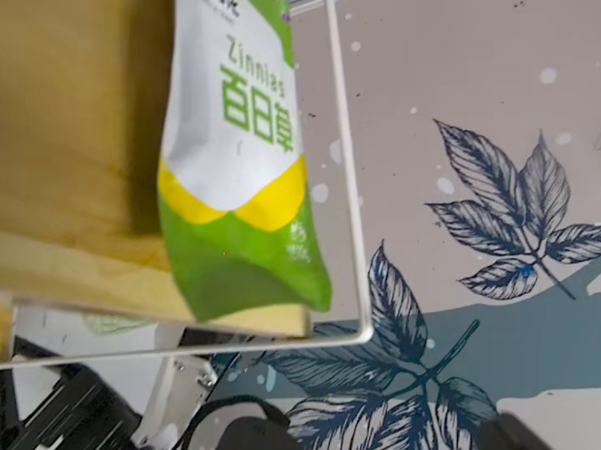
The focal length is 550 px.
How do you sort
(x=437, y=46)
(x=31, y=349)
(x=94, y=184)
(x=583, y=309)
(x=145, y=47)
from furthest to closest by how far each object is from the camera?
(x=437, y=46)
(x=583, y=309)
(x=31, y=349)
(x=145, y=47)
(x=94, y=184)

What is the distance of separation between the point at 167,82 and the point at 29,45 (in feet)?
0.163

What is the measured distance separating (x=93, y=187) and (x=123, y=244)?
1.5 centimetres

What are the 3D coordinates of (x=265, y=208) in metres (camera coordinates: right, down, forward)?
(-0.013, -0.006, 0.186)

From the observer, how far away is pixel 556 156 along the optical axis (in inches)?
25.63

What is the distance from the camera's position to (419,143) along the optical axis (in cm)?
70.5

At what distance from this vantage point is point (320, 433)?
0.735 metres

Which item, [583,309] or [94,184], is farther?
[583,309]

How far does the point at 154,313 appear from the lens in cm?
13.2

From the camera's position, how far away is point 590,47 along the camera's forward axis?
0.642m

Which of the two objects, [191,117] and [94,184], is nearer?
[94,184]

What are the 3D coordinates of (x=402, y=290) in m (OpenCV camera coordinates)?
(0.116, 0.067, 0.705)

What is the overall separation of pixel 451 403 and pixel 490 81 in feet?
1.146

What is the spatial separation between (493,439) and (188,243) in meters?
0.073

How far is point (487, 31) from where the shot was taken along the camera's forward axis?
682mm

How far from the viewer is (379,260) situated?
717 millimetres

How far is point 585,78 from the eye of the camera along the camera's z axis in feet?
2.108

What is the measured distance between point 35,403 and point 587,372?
1.760 ft

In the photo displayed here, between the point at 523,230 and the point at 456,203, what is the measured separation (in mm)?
74

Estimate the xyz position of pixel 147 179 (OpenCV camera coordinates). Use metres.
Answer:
(-0.039, -0.011, 0.134)

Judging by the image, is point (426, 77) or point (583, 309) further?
point (426, 77)

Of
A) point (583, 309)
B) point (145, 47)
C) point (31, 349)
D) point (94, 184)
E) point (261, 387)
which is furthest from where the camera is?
point (261, 387)

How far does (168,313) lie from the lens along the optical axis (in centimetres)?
13.7
